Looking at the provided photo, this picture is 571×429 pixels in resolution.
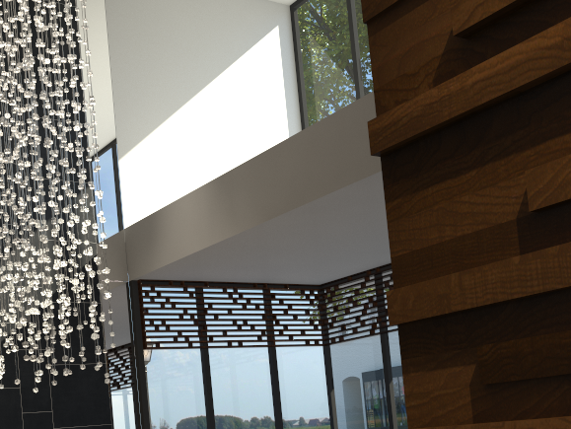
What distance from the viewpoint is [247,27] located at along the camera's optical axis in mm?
9635

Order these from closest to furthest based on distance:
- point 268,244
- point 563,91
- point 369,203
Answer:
1. point 563,91
2. point 369,203
3. point 268,244

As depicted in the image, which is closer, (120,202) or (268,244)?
(268,244)

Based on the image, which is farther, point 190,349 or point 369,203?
point 190,349

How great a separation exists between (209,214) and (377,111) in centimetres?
572

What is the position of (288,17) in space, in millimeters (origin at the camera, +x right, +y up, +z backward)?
(5, 2105, -10055)

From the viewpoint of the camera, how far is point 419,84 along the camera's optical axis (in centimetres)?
118

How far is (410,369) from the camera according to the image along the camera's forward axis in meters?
1.14

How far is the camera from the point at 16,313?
23.4 feet

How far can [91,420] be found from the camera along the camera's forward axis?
728 cm

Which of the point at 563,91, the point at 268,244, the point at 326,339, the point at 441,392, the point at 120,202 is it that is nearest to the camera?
the point at 563,91

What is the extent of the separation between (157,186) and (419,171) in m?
7.36

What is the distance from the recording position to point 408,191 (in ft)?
3.86

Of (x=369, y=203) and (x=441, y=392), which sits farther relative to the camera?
(x=369, y=203)

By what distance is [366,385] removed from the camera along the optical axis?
340 inches

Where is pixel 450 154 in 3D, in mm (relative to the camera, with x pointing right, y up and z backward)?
(203, 70, -1126)

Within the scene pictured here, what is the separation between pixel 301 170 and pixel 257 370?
3137 mm

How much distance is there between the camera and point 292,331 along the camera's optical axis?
29.4ft

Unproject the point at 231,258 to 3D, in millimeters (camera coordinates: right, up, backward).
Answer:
(-468, -384, -7432)

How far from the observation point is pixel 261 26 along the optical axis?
9.78 m

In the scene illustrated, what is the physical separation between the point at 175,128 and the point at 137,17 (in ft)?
3.66

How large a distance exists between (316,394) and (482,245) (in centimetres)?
808

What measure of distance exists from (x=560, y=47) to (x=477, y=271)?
25cm
